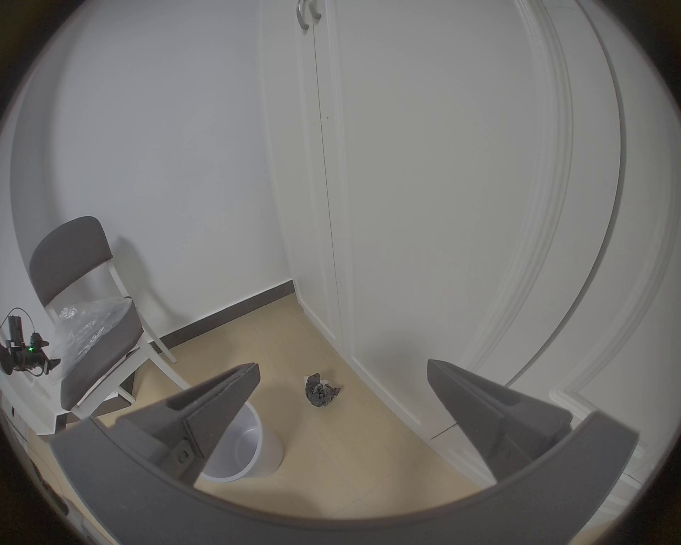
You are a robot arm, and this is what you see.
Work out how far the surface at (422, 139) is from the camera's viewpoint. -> 16.3 cm.
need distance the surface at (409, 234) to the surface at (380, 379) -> 43.9 cm.
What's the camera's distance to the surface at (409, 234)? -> 23.3 cm.
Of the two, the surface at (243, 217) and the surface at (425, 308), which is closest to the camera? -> The surface at (425, 308).
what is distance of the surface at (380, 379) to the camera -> 48.1 cm.
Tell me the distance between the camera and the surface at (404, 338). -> 32.3 cm.
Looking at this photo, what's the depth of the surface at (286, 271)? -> 105.0 cm.
